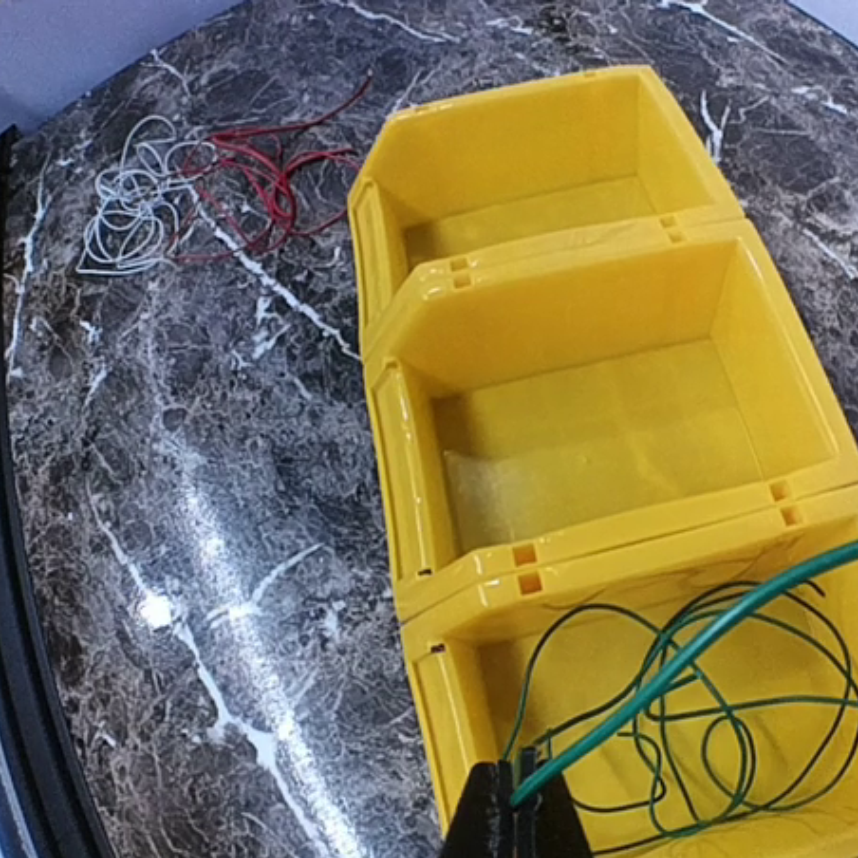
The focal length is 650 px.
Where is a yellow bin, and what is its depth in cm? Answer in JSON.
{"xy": [574, 403], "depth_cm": 30.7}
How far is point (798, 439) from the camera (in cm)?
23.3
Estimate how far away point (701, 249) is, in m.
0.247
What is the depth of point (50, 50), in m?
0.491
